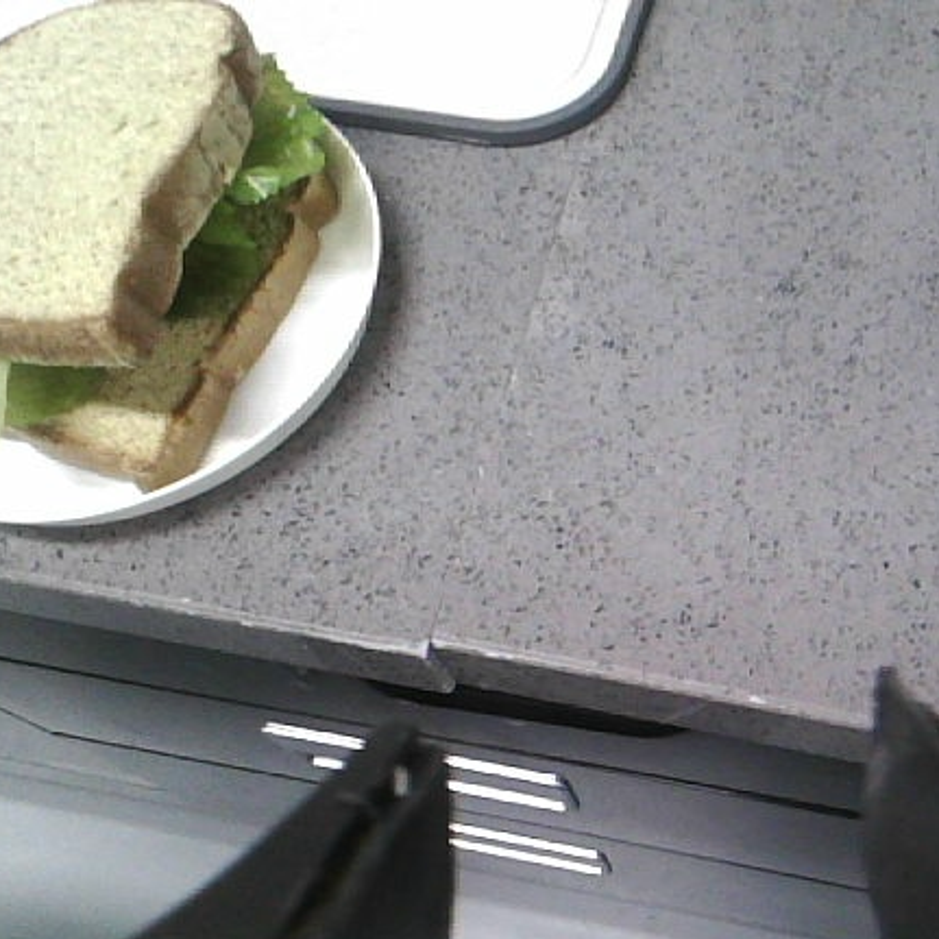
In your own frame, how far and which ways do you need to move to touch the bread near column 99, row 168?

15.7 cm left, then 5.0 cm up, then 22.5 cm forward

